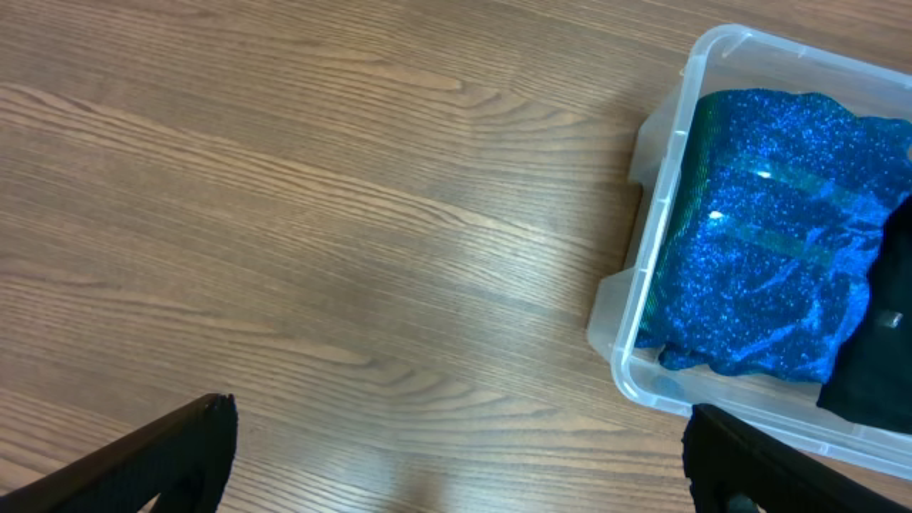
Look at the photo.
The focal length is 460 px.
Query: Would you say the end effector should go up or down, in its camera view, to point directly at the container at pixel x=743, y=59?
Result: up
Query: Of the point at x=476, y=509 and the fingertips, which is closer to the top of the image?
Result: the fingertips
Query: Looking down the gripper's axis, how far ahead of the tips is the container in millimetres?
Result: 299
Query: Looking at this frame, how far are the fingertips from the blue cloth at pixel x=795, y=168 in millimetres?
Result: 344
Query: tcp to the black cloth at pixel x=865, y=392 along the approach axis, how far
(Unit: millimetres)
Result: 196
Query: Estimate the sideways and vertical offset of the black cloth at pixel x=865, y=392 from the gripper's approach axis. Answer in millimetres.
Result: right by 307, then down by 171
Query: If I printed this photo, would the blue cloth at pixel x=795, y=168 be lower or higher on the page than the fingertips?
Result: higher
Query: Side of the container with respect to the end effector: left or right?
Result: right
